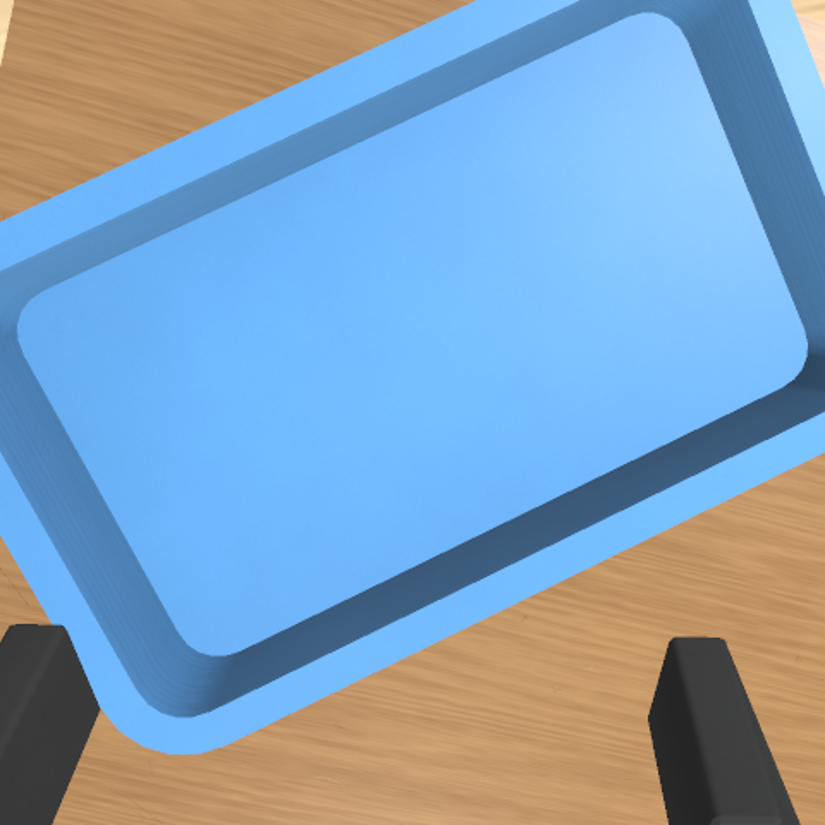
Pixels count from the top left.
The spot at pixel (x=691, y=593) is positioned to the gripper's right.
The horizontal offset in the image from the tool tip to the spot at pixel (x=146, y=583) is 6 centimetres left.
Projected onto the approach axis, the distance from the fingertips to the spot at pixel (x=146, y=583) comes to 7 centimetres.
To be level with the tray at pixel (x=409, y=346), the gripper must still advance 10 centimetres.
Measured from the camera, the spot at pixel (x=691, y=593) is 20 centimetres away.
